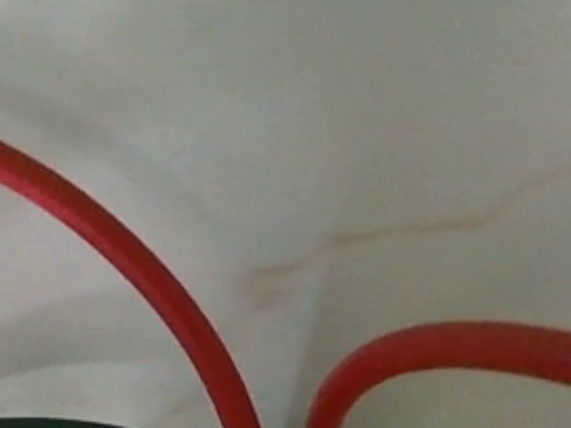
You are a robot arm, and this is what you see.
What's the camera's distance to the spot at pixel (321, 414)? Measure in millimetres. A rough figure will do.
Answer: 80mm
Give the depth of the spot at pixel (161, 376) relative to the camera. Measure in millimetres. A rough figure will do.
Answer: 83mm
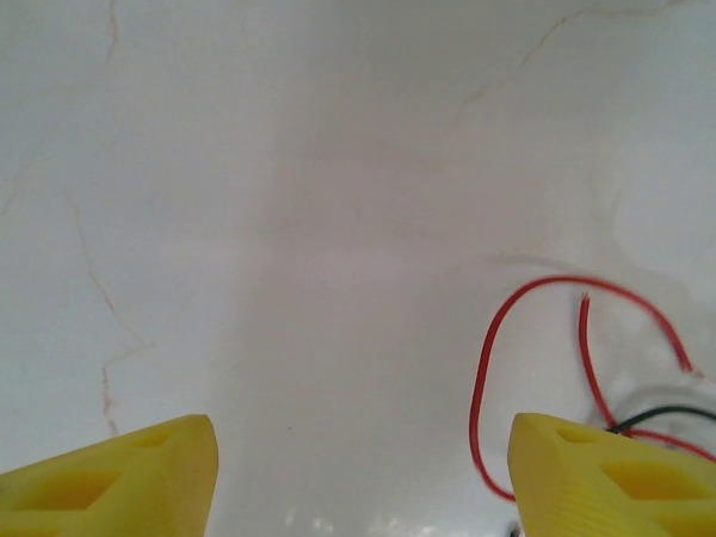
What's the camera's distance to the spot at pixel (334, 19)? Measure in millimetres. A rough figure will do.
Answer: 223mm
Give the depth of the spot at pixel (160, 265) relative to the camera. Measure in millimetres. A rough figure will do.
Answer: 231mm
